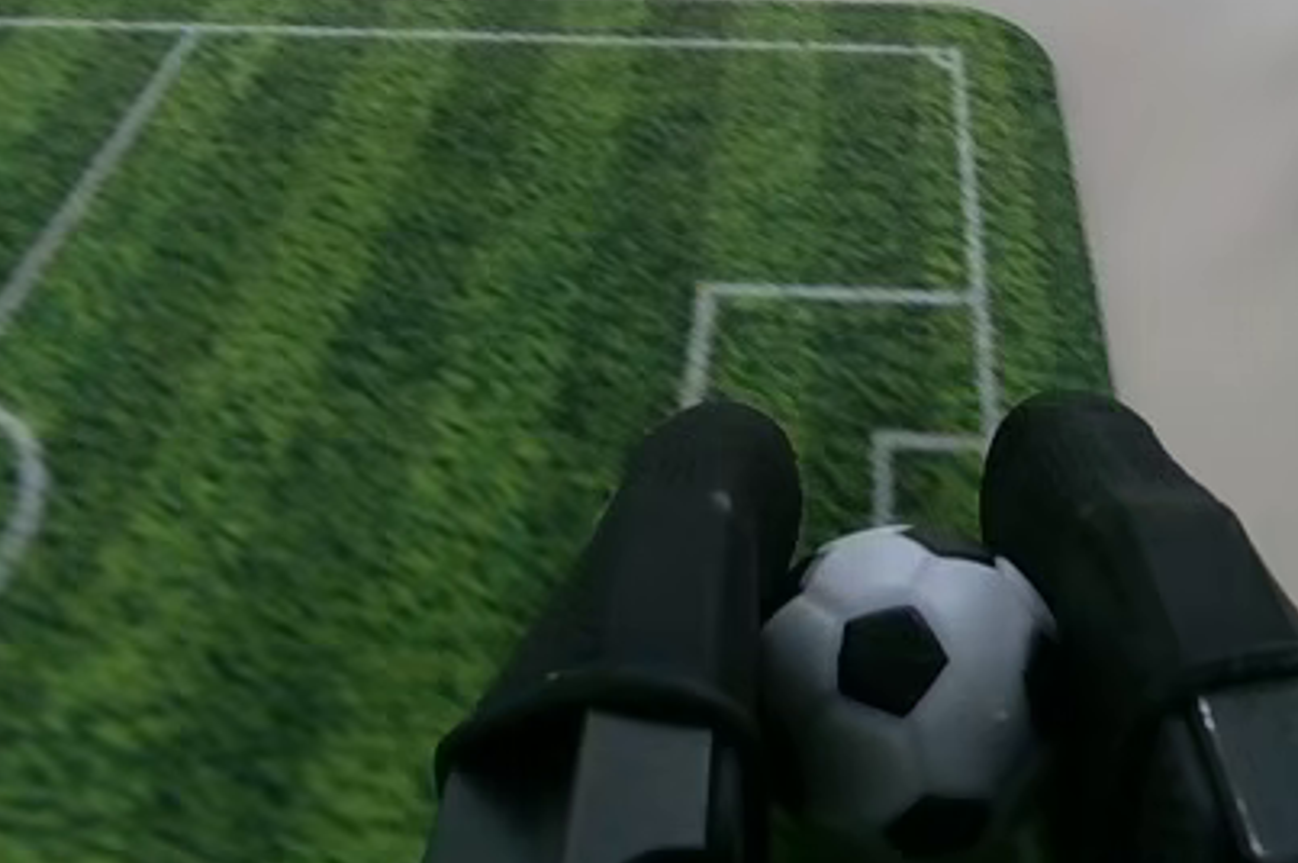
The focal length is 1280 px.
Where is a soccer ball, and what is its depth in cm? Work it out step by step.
Pixel: (900, 684)
Edges: (884, 858), (916, 528)
Size in pixels = √((916 − 884)² + (858 − 528)²) = 332 px
True size ≈ 2.1 cm
Depth = focal length × true size / size in pixels = 1280 × 2.1 / 332 = 8.1 cm
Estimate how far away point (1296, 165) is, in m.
0.157
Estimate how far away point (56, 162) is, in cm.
15.5
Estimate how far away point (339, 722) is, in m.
0.100
